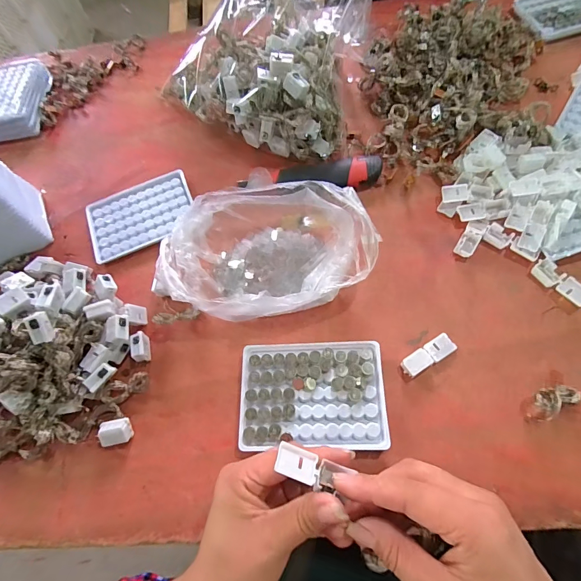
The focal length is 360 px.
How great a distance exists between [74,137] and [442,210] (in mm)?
525

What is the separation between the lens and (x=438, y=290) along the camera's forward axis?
1.228 feet

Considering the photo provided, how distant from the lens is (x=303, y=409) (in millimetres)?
324

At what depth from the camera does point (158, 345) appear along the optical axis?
14.92 inches

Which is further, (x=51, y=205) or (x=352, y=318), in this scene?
(x=51, y=205)

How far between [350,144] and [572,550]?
654 mm

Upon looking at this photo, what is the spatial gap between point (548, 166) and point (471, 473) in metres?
0.343

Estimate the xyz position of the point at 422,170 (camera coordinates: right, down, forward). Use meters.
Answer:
(0.157, -0.144, 0.432)

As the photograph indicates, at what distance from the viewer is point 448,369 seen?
0.341m

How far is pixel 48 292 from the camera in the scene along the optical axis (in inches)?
13.18

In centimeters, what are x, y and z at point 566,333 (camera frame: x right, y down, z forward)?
(26.2, 4.1, 34.3)

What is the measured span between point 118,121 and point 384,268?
44.9 centimetres

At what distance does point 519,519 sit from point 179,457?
0.287 meters

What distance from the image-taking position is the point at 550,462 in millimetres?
301

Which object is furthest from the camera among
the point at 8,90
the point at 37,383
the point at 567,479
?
the point at 8,90

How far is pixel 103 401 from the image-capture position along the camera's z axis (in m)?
0.351

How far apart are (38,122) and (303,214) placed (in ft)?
1.419

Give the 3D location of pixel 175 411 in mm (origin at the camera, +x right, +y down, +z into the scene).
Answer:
(-112, 117, 351)

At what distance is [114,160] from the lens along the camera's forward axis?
496mm

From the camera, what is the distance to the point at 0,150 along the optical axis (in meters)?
0.522

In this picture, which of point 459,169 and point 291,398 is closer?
point 291,398

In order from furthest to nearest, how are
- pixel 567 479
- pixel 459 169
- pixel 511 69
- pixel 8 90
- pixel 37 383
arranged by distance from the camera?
pixel 8 90, pixel 511 69, pixel 459 169, pixel 37 383, pixel 567 479
